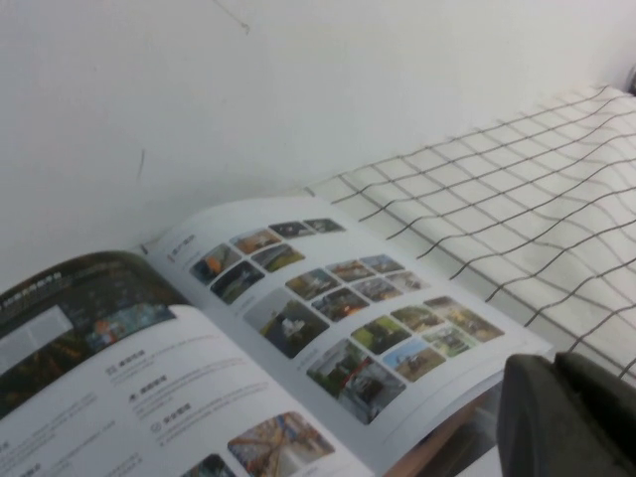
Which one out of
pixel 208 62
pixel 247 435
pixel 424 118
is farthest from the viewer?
pixel 424 118

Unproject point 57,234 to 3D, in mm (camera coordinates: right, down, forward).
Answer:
(-226, -11, 530)

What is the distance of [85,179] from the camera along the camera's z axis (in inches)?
20.34

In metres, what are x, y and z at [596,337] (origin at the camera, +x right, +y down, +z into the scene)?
(0.236, 0.076, 0.508)

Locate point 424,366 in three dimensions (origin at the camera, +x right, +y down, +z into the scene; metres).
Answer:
(0.079, 0.087, 0.435)

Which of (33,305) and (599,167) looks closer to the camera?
(33,305)

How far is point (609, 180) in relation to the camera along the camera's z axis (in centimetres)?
73.2

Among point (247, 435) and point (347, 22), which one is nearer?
point (247, 435)

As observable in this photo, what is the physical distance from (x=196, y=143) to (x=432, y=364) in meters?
0.297

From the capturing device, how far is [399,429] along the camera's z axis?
0.397 metres

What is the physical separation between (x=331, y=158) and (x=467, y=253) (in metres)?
0.193

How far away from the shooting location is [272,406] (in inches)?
15.98

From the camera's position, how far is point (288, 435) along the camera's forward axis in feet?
1.271

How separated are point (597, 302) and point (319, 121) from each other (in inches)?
12.85

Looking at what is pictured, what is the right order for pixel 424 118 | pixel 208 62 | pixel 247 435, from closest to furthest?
pixel 247 435 < pixel 208 62 < pixel 424 118

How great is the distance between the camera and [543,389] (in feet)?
0.309

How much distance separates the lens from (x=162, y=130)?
0.535 m

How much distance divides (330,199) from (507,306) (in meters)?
0.228

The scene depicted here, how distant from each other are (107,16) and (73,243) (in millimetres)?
204

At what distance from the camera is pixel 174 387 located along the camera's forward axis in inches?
16.32

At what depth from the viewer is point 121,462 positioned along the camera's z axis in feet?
1.233

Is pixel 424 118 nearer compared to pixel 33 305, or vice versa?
pixel 33 305

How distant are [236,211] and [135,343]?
19.5 cm
